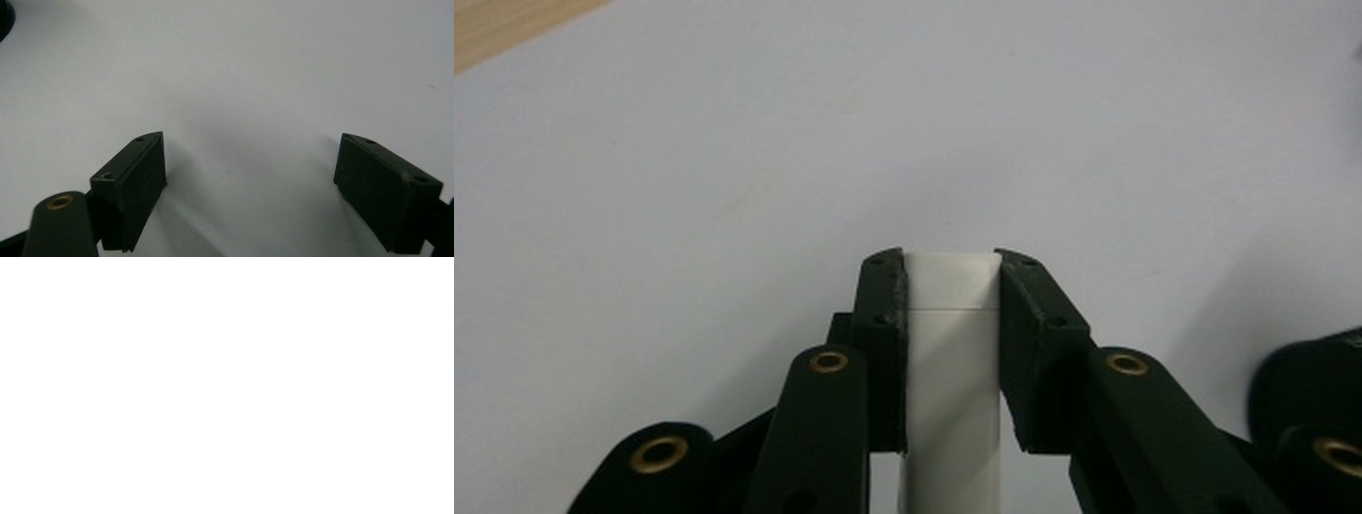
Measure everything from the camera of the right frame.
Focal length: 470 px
How far away from the viewer does the white flat bar near x=947, y=364 sit? Round it.

10 cm.

Tell me how much more distant pixel x=955, y=193 is than pixel x=1159, y=479. Round it.

18 cm.

What's the camera depth reading for pixel x=793, y=255? Round it.

21 cm.

